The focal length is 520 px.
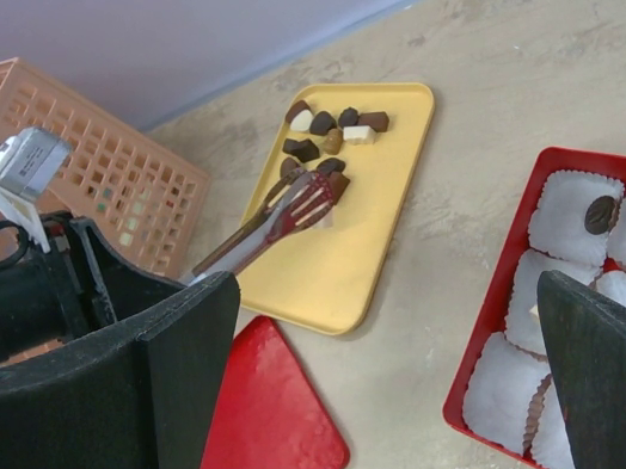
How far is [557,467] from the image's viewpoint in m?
0.37

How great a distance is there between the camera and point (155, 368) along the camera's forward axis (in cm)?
10.4

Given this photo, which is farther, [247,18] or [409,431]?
[247,18]

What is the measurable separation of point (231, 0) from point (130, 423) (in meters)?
0.73

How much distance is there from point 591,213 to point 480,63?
0.24 meters

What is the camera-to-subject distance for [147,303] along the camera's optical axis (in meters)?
0.39

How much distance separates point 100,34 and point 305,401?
1.978 ft

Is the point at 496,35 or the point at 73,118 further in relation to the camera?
the point at 73,118

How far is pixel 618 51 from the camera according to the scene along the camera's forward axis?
1.555ft

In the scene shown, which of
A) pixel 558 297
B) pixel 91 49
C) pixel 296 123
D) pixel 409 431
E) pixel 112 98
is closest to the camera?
pixel 558 297

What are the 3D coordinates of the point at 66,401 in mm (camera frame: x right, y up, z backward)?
(-34, -23, -78)

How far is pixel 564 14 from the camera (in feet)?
1.73

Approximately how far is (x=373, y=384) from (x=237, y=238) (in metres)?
0.20

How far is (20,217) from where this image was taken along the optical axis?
0.34 m

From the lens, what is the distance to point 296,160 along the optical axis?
0.68m

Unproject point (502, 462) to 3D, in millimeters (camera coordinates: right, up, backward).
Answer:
(155, -188, -408)

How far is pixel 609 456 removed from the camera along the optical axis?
9.5 centimetres

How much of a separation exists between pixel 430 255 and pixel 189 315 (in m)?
0.42

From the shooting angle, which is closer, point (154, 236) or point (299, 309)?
point (299, 309)

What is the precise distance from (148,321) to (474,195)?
45.2 centimetres

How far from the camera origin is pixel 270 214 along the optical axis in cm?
46.0

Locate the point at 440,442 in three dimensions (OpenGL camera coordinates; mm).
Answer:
(112, -183, -445)

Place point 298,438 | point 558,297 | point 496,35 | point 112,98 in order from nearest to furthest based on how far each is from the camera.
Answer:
point 558,297, point 298,438, point 496,35, point 112,98
